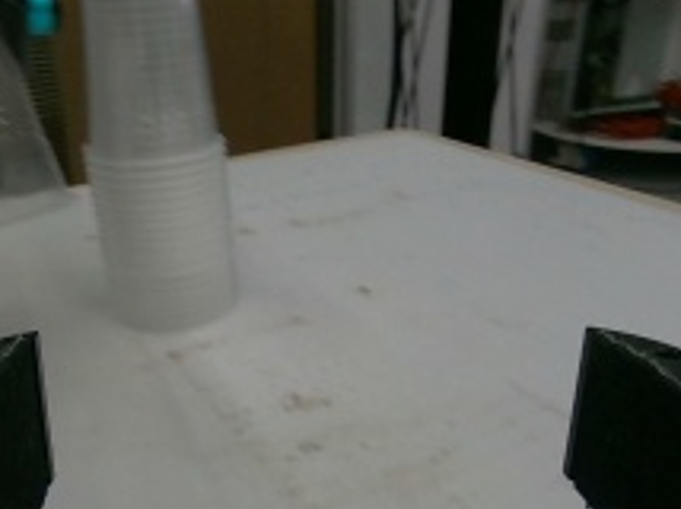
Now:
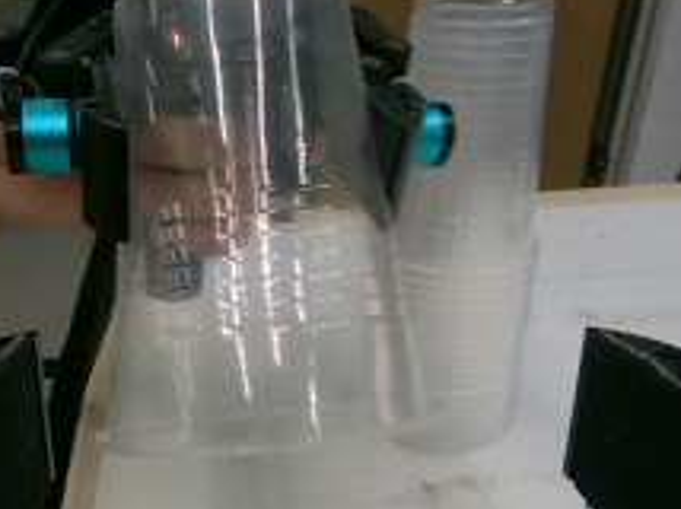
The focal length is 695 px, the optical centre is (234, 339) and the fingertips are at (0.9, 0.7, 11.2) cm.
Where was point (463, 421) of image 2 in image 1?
[192, 298]
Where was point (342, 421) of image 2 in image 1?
[9, 195]
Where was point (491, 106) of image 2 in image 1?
[153, 21]
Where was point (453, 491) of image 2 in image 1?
[193, 353]
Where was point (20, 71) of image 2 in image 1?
out of view
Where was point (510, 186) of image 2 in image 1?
[187, 87]
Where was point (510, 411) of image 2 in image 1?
[235, 296]
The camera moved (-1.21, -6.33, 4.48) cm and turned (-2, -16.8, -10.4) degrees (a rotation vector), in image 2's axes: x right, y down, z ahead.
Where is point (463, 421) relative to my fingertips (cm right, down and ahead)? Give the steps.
Same point in image 1: (192, 298)
Lens distortion: small
Corrected for the turn = (192, 298) rotated by (2, 16.8, 10.4) degrees = (409, 284)
Shift in y = 284 − 421 = -137 px
Pixels from centre = 284 − 339 = -55 px
Depth = (focal length × move down − pixels from centre × move ahead) / shift = (695 × (-6.33) − (-55) × 4.48) / (-137) = (-4399.35 − (-246.4)) / (-137) = -4152.95 / (-137) = 30.3 cm
Right of the camera = (x − centre x) × depth / focal length = (463 − 234) × 30.3 / 695 = 10.0 cm
Down from the camera = (y − centre y) × depth / focal length = (421 − 339) × 30.3 / 695 = 3.6 cm
From the fingertips = (right, down, depth) − fingertips = (10.0, 3.6, 30.3) − (0.9, 0.7, 11.2) = (9.1, 2.9, 19.1) cm
Between the fingers? no
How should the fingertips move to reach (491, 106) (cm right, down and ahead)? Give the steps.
Same point in image 1: (153, 21)
Lens distortion: small
Corrected for the turn = (153, 21) rotated by (2, 16.8, 10.4) degrees = (422, -7)
Shift in y = -7 − 106 = -113 px
Pixels from centre = -7 − 339 = -346 px
Depth = (focal length × move down − pixels from centre × move ahead) / shift = (695 × (-6.33) − (-346) × 4.48) / (-113) = (-4399.35 − (-1550.08)) / (-113) = -2849.27 / (-113) = 25.2 cm
Right of the camera = (x − centre x) × depth / focal length = (491 − 234) × 25.2 / 695 = 9.3 cm
Down from the camera = (y − centre y) × depth / focal length = (106 − 339) × 25.2 / 695 = -8.4 cm
From the fingertips = (right, down, depth) − fingertips = (9.3, -8.4, 25.2) − (0.9, 0.7, 11.2) = (8.4, -9.1, 14.0) cm
Between the fingers? no
